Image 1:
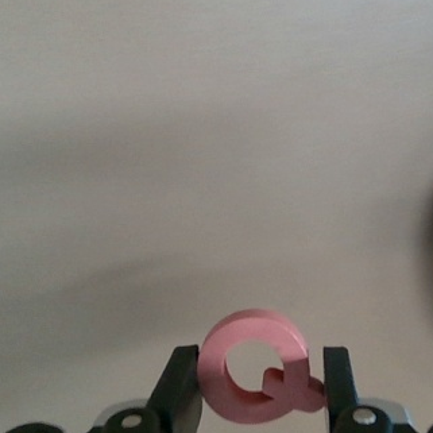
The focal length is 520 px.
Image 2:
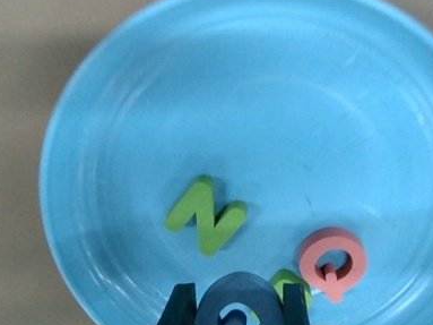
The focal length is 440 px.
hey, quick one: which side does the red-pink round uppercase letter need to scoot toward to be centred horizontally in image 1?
left

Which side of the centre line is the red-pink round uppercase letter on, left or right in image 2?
right

